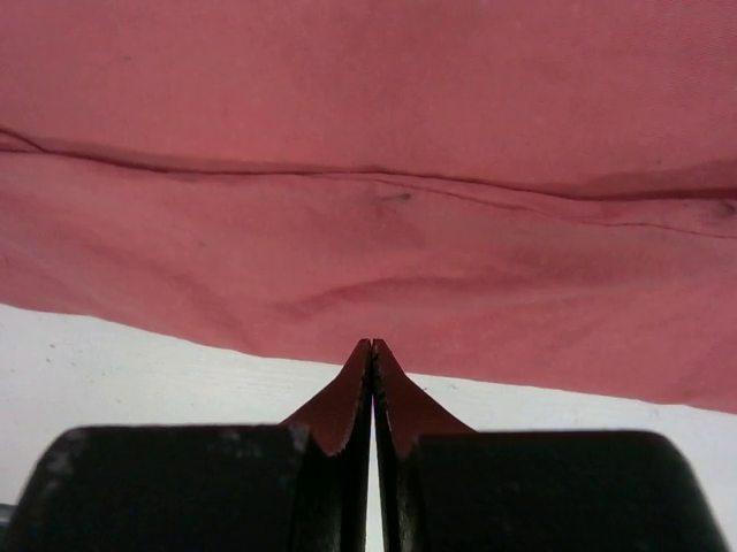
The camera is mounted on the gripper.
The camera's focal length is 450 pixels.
[INFO] farther from viewpoint the spot at pixel (x=434, y=230) vs the spot at pixel (x=291, y=315): spot at pixel (x=291, y=315)
[INFO] front-most of the spot at pixel (x=527, y=403), the spot at pixel (x=150, y=124): spot at pixel (x=150, y=124)
[INFO] distance from camera to the spot at pixel (x=341, y=182) (metres): 0.181
[INFO] the spot at pixel (x=291, y=315)–the spot at pixel (x=66, y=106) distance (metres): 0.131
[INFO] the spot at pixel (x=66, y=106) z distance from camera (metres): 0.189
[INFO] measured depth of the spot at pixel (x=618, y=305) (metres): 0.189
